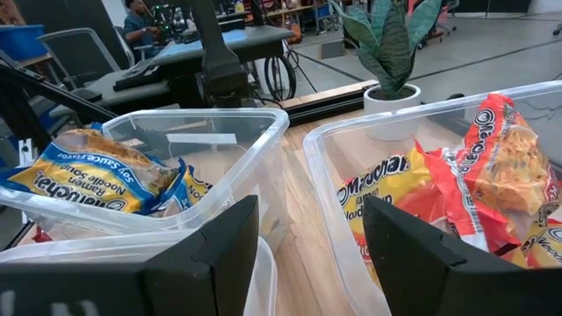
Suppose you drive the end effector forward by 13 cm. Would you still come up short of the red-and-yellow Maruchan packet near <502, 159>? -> Nope
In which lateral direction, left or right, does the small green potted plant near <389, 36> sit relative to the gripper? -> Right
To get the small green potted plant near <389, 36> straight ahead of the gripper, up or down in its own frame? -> Up
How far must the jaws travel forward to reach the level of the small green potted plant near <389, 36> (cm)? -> 36 cm
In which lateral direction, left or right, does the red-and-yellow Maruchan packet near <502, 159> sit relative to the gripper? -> Right
